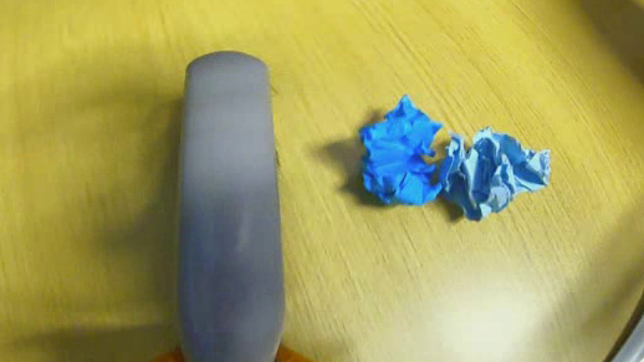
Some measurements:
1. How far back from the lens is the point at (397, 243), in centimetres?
17.8 centimetres
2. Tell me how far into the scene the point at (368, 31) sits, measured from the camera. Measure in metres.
0.220 metres
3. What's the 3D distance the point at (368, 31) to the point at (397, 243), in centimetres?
13.7 centimetres
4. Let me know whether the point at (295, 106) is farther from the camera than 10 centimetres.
yes
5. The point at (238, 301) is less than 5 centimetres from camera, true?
no
